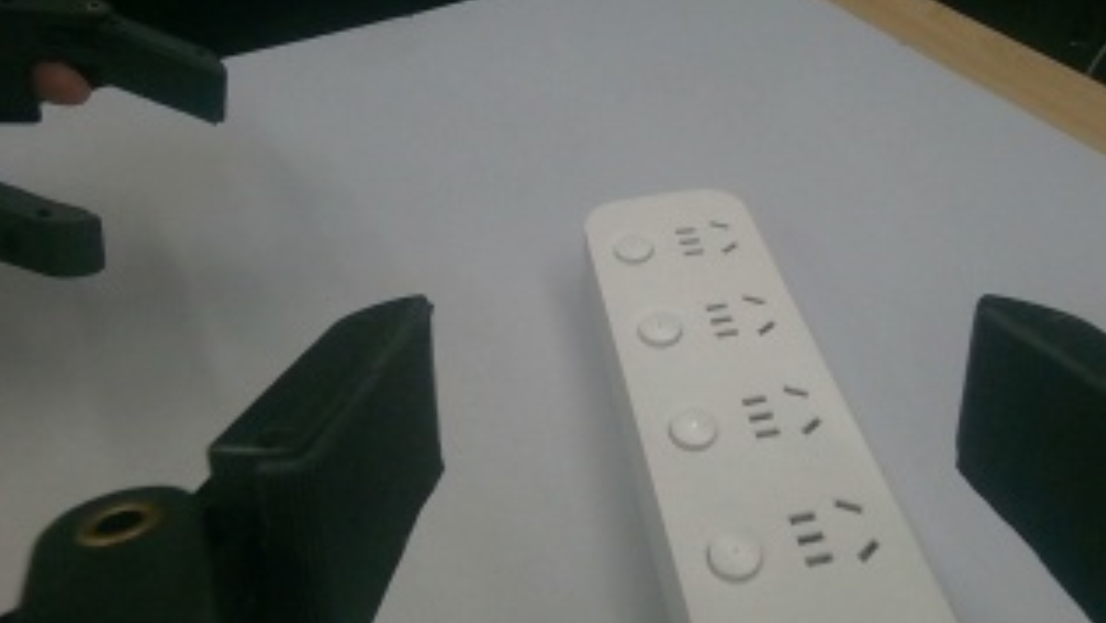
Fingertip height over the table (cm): 14.3
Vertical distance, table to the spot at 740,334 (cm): 3.3
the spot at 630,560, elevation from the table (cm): 0.0
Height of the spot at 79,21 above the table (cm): 11.5
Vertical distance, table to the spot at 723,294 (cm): 3.3
